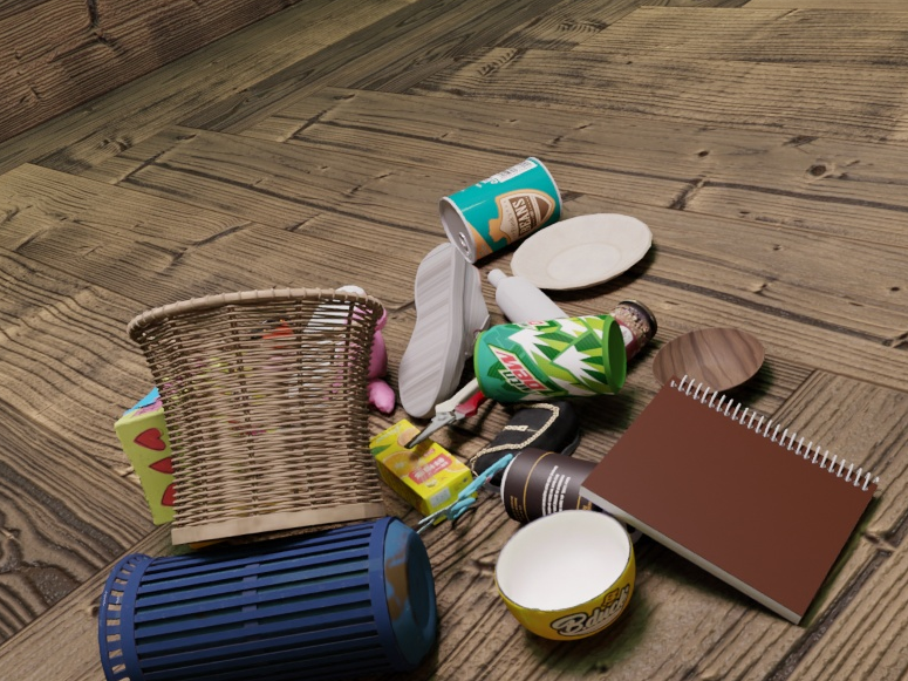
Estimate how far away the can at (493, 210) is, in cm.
150.7
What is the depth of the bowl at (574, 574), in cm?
90.4
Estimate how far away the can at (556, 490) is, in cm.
99.2
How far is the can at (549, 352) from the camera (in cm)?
112.1
